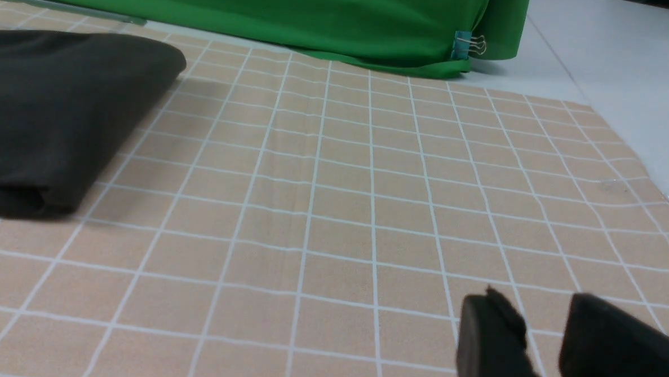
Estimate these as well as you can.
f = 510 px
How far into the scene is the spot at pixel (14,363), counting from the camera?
245 mm
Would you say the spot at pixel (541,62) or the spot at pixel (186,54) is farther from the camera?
The spot at pixel (541,62)
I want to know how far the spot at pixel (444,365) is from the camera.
282 mm
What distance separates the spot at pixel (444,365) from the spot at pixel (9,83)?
358 mm
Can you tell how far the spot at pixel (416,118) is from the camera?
521 mm
